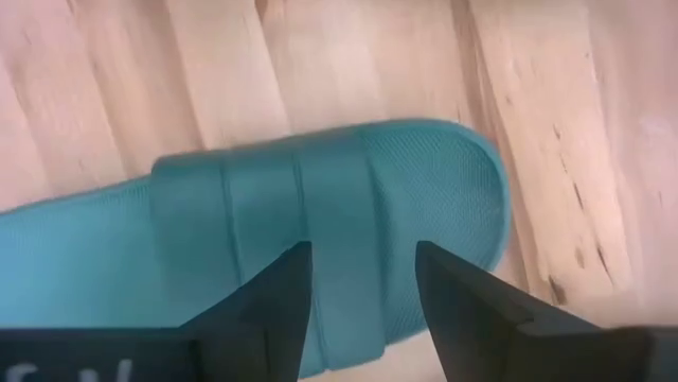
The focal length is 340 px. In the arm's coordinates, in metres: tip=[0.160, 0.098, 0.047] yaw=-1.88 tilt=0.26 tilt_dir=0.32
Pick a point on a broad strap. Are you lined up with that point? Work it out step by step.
Broad strap: pixel (344, 202)
Going straight down, the gripper lands at: (372, 234)
Offset right in the image ≈ -0.010 m
Offset up in the image ≈ 0.012 m
Image right, in the arm's axes = (cos(yaw), sin(yaw)) = (cos(-1.88), sin(-1.88)) = (-0.304, -0.953)
Image up, in the arm's axes = (-sin(yaw), cos(yaw)) = (0.953, -0.304)
Move = offset right × image right + offset up × image up = -0.010 × (-0.304, -0.953) + 0.012 × (0.953, -0.304) = (0.014, 0.006) m
Target = tip + move = (0.160, 0.098) + (0.014, 0.006) = (0.174, 0.104) m
Length of the move = √(0.014² + 0.006²) = 0.015 m
Lined up (within 0.02 m)? 0.015 < 0.02, so yes
